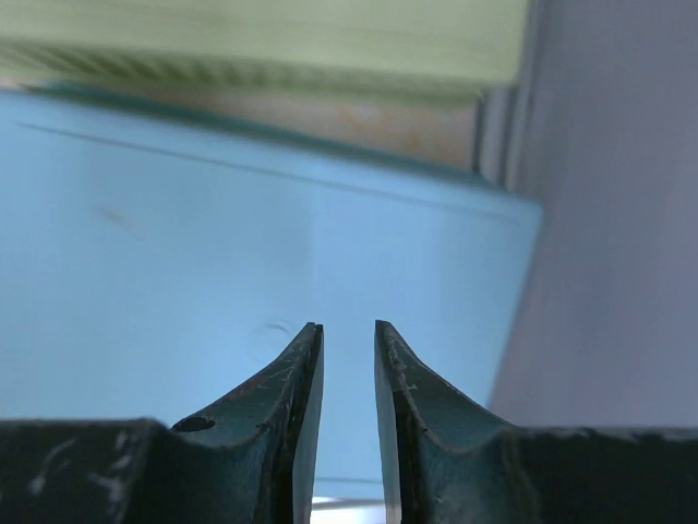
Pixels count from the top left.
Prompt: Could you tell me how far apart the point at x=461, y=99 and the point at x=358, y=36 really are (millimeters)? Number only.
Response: 91

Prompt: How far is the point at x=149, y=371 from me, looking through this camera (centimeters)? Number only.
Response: 23.3

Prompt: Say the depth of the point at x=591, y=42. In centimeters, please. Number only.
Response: 30.6

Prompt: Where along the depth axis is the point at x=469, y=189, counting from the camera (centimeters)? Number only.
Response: 24.2

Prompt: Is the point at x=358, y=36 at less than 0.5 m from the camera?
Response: Yes.

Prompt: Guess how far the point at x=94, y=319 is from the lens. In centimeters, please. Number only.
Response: 22.1

